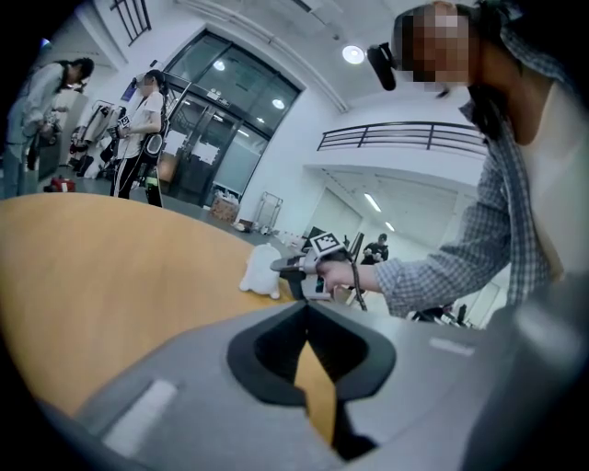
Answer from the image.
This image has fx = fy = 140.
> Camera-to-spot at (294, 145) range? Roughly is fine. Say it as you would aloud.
three hundred forty-one centimetres
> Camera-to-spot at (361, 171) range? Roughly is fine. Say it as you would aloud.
two hundred sixty-two centimetres
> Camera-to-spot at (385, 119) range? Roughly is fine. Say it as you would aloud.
two hundred thirty-four centimetres
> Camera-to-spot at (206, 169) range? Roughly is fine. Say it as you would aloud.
two hundred seventy-two centimetres
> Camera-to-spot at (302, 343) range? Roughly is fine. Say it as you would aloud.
nine centimetres
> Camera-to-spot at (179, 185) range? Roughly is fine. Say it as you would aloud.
two hundred fifty-one centimetres
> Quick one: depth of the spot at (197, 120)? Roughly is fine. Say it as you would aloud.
two hundred eighteen centimetres
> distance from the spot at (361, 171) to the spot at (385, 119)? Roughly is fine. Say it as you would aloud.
one hundred fifty-three centimetres
